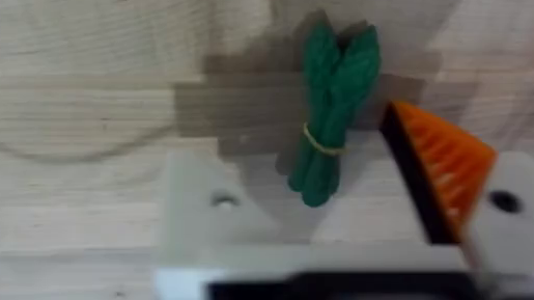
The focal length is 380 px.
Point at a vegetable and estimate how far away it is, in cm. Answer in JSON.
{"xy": [332, 110], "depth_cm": 16.5}
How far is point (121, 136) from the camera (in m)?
0.196
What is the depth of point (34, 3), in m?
0.161
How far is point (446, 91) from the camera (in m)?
0.187
